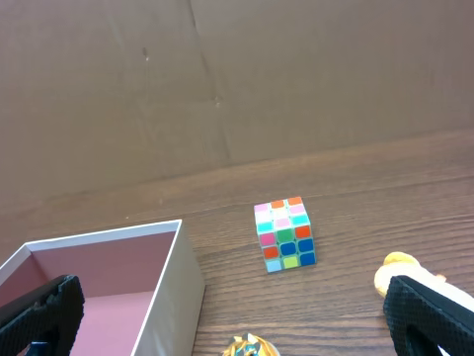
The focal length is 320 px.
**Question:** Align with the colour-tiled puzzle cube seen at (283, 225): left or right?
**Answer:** Right

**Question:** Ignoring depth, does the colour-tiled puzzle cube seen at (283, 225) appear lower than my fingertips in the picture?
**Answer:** No

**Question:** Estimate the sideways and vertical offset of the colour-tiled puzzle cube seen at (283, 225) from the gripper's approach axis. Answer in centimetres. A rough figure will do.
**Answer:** Right by 6cm and down by 12cm

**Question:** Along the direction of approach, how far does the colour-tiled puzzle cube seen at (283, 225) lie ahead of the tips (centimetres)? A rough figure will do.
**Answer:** 21cm

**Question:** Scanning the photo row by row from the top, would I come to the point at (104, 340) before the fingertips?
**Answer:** No

